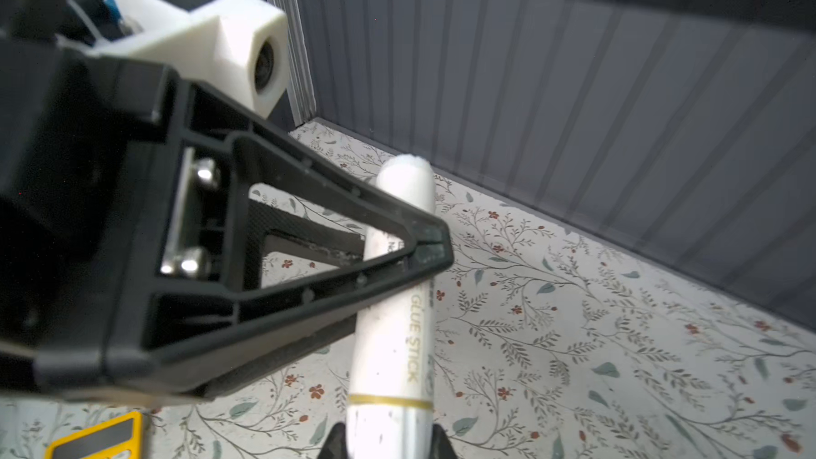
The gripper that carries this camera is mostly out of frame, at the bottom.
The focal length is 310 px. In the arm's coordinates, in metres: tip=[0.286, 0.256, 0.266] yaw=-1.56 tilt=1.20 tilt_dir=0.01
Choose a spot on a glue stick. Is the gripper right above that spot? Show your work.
Glue stick: at (393, 340)
Spot straight below the gripper: (385, 441)
Gap right in the image ~ 0.002 m
Gap up in the image ~ 0.017 m
Image right, in the arm's axes = (cos(yaw), sin(yaw)) = (cos(-1.56), sin(-1.56)) = (0.011, -1.000)
Image up, in the arm's axes = (-sin(yaw), cos(yaw)) = (1.000, 0.011)
Move = gap right * image right + gap up * image up = 0.002 * (0.011, -1.000) + 0.017 * (1.000, 0.011) = (0.017, -0.002) m
Target = tip + move = (0.286, 0.256) + (0.017, -0.002) = (0.303, 0.254) m
Length of the move = sqrt(0.017**2 + (-0.002)**2) = 0.017 m
Lined up (within 0.02 m)? 0.017 < 0.02, so yes
